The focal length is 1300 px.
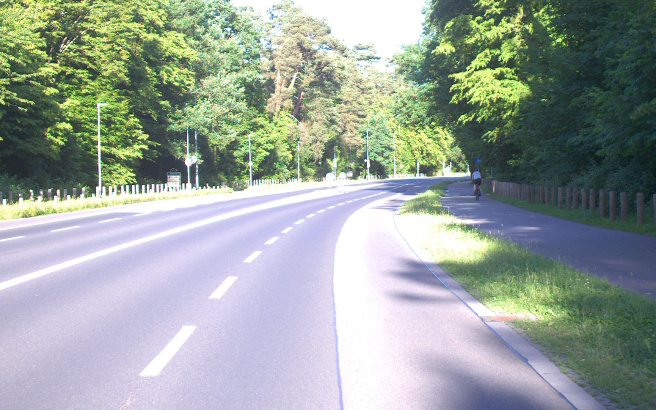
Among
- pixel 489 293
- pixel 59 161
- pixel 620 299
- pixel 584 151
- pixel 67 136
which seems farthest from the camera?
pixel 59 161

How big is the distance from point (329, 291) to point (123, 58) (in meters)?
65.0

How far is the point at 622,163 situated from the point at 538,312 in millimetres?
26863

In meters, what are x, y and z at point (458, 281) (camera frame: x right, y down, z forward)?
(1.89, 1.10, 18.84)

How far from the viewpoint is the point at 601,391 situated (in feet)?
30.5

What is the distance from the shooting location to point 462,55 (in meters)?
76.6

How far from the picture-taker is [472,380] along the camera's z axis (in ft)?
32.5

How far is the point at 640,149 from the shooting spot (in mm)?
36145

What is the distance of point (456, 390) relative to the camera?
9.39 meters

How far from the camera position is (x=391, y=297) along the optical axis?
16.0 metres

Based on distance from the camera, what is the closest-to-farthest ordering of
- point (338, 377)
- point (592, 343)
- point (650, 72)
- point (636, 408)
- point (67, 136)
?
point (636, 408), point (338, 377), point (592, 343), point (650, 72), point (67, 136)

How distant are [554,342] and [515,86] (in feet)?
191

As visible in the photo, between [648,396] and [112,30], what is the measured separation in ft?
238

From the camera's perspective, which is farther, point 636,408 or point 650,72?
point 650,72

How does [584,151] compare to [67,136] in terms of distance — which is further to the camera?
[67,136]

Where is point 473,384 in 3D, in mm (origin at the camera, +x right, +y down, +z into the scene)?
(1085, 1335, 9716)

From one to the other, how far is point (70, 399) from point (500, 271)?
11.1 m

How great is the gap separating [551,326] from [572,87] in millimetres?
33176

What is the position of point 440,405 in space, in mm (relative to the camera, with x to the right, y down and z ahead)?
(753, 1337, 8736)

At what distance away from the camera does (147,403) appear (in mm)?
8771

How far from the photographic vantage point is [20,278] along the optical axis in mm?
18752

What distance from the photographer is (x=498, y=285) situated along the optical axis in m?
17.4
